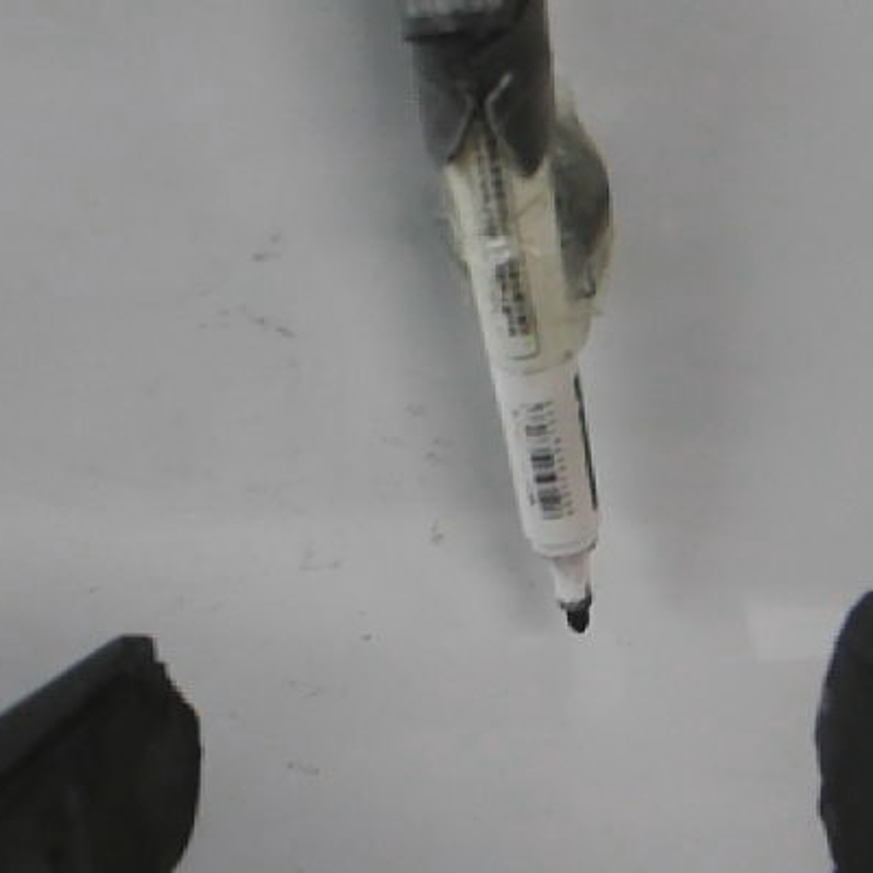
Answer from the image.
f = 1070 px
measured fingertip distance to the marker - 9 cm
